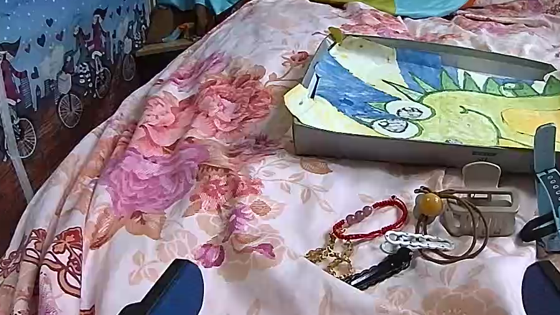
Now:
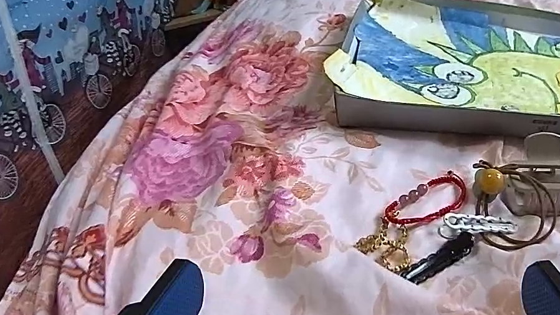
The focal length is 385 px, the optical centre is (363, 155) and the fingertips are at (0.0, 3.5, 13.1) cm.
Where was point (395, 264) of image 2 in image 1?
[340, 273]
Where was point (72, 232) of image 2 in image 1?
[49, 234]
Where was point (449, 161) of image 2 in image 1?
[394, 187]
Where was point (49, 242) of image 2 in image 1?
[28, 242]
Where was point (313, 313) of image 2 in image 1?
[267, 312]
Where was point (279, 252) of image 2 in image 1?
[238, 258]
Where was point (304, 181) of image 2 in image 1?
[262, 199]
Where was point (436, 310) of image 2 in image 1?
[375, 310]
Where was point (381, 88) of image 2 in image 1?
[336, 121]
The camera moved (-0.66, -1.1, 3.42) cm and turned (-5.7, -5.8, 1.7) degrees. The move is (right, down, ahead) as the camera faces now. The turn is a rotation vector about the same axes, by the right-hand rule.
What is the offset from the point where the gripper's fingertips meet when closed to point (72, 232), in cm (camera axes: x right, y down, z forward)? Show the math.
Match in image 1: (49, 234)
Lens distortion: too large to triangulate
Estimated depth ≈ 22.4 cm
Right of the camera ≈ -21.9 cm
Down from the camera ≈ 5.8 cm
From the fingertips = (right, down, depth) - fingertips = (-21.9, 5.8, 22.4) - (0.0, 3.5, 13.1) = (-21.9, 2.3, 9.3) cm
Between the fingers? no
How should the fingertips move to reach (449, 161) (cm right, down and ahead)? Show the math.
Match in image 1: (394, 187)
Lens distortion: too large to triangulate
Estimated depth ≈ 30.5 cm
Right of the camera = (x - centre x) × depth / focal length = (449 - 363) × 30.5 / 385 = 6.8 cm
Down from the camera = (y - centre y) × depth / focal length = (161 - 155) × 30.5 / 385 = 0.5 cm
From the fingertips = (right, down, depth) - fingertips = (6.8, 0.5, 30.5) - (0.0, 3.5, 13.1) = (6.8, -3.0, 17.4) cm
Between the fingers? no
